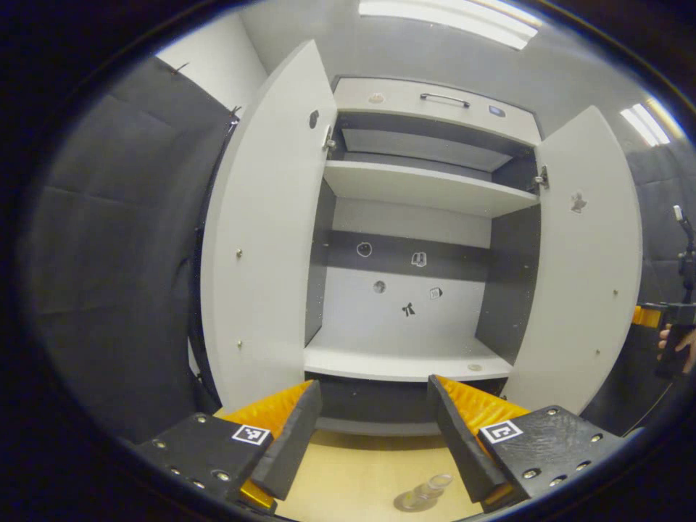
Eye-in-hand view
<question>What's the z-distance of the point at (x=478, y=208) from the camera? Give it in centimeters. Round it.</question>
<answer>58 cm</answer>
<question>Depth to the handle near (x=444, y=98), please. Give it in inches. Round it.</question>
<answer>15 in</answer>
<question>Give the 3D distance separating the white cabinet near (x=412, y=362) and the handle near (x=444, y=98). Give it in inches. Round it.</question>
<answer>29 in</answer>
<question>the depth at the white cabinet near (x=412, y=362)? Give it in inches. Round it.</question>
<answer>19 in</answer>
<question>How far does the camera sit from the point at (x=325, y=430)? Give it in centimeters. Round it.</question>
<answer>43 cm</answer>
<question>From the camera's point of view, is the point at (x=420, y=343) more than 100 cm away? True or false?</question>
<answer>false</answer>
